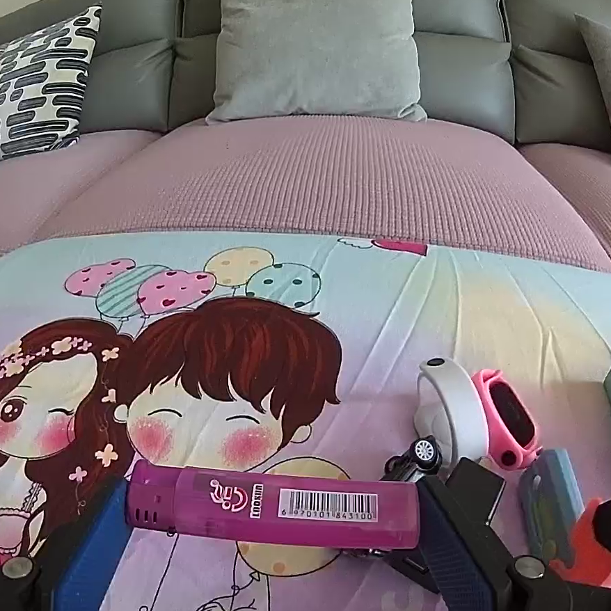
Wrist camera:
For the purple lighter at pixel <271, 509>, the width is 0.018 meters.
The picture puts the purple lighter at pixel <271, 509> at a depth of 0.104 meters.
